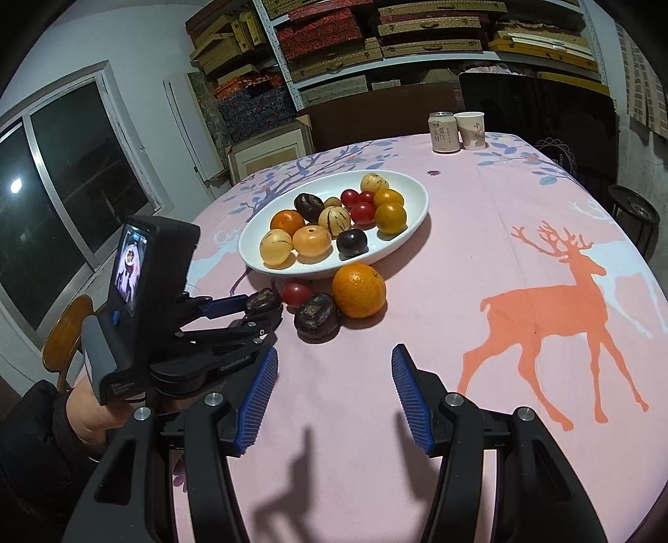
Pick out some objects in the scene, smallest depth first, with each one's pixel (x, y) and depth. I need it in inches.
1. orange fruit: [358, 290]; 8.0 in
2. red cherry tomato: [294, 294]; 9.7 in
3. orange fruit: [383, 196]; 11.9 in
4. red cherry tomato: [363, 214]; 12.0 in
5. white oval plate: [416, 197]; 12.2 in
6. orange fruit: [289, 221]; 12.3 in
7. red cherry tomato: [349, 198]; 13.7 in
8. paper cup: [471, 124]; 16.4 in
9. beverage can: [444, 131]; 17.5 in
10. wooden chair: [404, 110]; 43.0 in

